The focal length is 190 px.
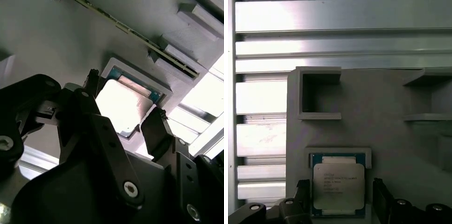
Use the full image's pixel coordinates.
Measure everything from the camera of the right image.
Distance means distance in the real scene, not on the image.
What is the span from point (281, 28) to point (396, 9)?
11.6 cm

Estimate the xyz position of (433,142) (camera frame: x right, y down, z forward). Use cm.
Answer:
(8.7, 2.8, 17.7)

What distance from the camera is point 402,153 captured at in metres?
0.174

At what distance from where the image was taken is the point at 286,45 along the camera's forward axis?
17.9cm

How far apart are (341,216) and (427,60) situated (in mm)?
167

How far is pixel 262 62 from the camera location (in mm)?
176

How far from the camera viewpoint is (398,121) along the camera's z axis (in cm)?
17.5

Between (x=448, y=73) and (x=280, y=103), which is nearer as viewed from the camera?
(x=448, y=73)

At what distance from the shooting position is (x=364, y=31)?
0.185m

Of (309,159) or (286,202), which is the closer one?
(286,202)

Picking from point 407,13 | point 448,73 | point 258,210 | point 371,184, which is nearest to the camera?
point 258,210

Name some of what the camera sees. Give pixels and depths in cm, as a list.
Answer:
- cpu (338,187): 15.3 cm
- grey fixture (391,149): 17.4 cm

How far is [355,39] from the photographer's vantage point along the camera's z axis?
0.603ft

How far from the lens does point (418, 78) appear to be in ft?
0.492

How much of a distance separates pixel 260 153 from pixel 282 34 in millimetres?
118

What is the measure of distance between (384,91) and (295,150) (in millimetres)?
100

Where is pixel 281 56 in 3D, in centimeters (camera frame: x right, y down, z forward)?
(-5.7, -5.4, 17.8)

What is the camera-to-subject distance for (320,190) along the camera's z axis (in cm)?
15.2
